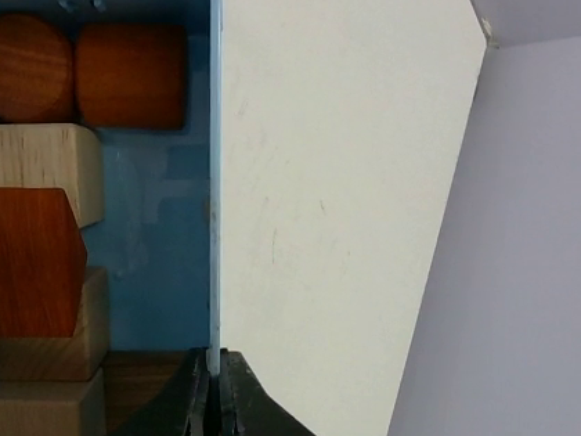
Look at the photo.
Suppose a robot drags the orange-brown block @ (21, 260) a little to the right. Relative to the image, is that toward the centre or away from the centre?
toward the centre

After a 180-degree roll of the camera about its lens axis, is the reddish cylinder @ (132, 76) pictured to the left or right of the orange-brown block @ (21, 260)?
left

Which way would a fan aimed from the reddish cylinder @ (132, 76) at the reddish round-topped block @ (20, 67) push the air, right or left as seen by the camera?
left

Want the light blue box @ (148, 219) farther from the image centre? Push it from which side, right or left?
right

